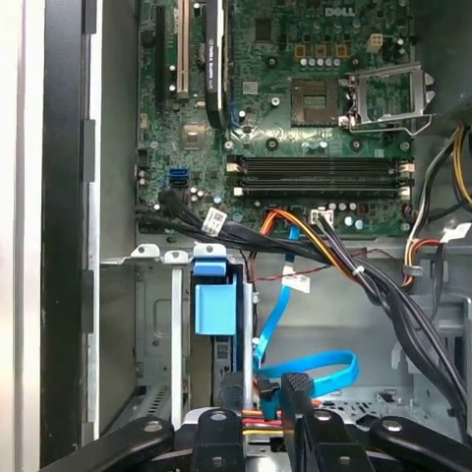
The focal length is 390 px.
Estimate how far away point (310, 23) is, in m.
0.348
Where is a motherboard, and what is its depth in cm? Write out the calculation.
Position in the image: (246, 130)
Endpoints: (140, 118), (381, 118)
Size in the image = 381 - 140 = 241 px
Actual size ≈ 21.2 cm
Distance from the camera = focal length * actual size / size in the image = 390 * 21.2 / 241 = 34.3 cm
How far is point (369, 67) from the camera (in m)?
0.346
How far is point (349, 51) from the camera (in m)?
0.346
